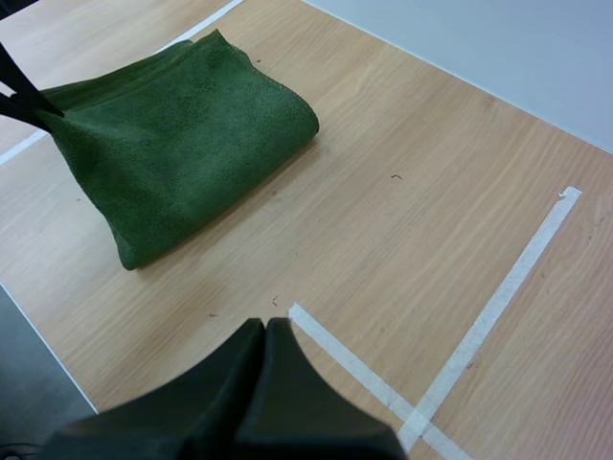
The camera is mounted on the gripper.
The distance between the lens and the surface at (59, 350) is 0.281 meters.
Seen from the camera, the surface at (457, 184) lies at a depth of 0.332 meters.
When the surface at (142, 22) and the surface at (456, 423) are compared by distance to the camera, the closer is the surface at (456, 423).
